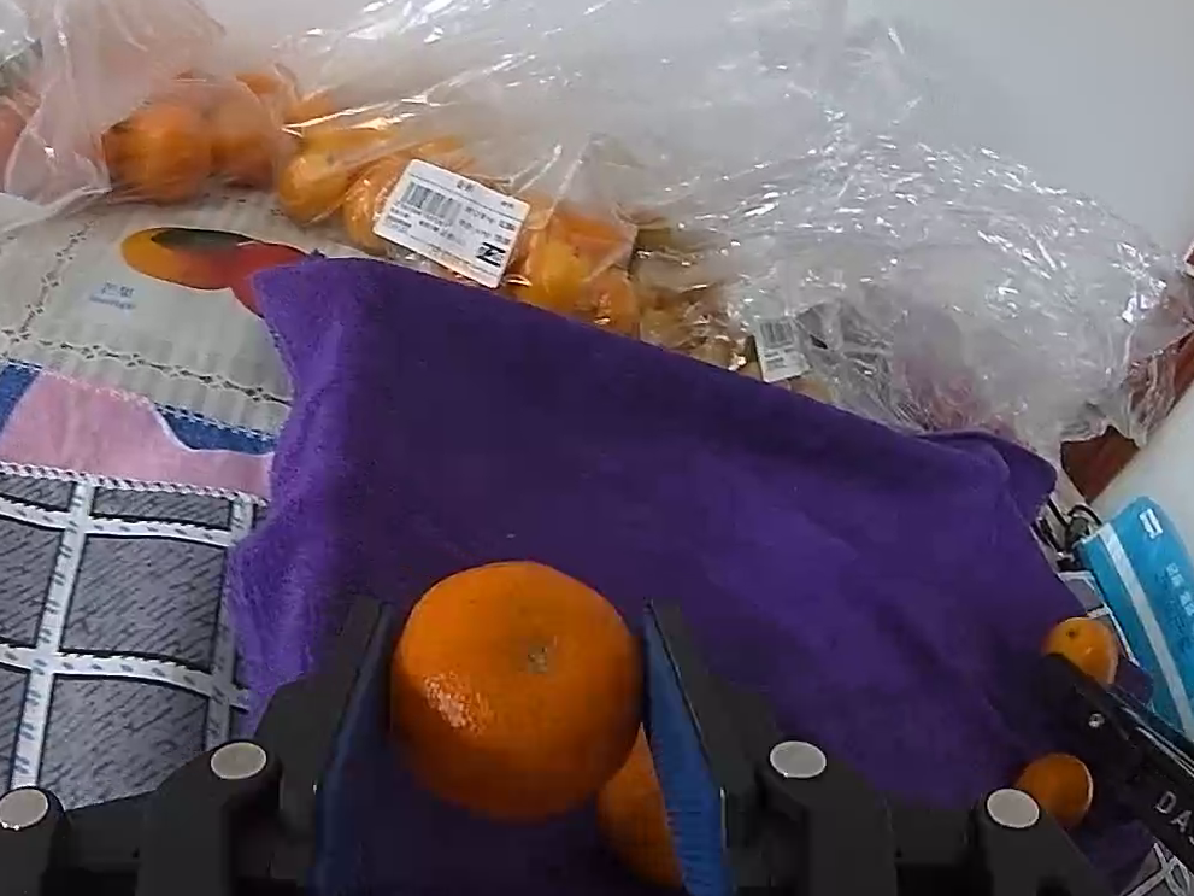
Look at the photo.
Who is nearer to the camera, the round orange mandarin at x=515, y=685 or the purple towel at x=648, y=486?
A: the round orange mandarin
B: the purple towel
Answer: A
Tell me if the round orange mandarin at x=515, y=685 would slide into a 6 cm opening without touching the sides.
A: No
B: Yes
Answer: B
